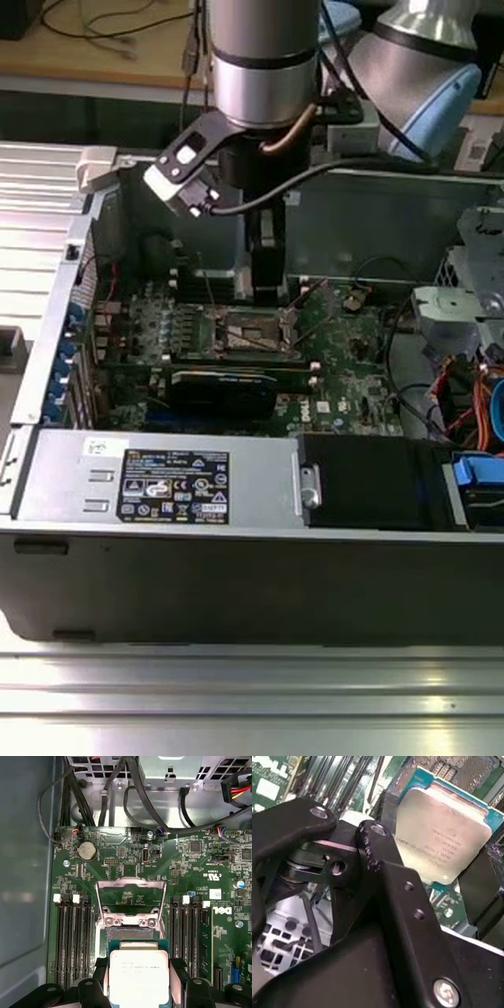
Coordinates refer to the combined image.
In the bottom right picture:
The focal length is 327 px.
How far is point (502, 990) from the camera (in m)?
0.080
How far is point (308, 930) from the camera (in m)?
0.317
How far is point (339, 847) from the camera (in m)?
0.102
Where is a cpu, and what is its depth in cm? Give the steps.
Pixel: (441, 831)
Edge pixels: (397, 807), (476, 855)
Size in pixels = √((476 − 397)² + (855 − 807)²) = 92 px
True size ≈ 4.2 cm
Distance = focal length × true size ÷ size in pixels = 327 × 4.2 ÷ 92 = 14.9 cm
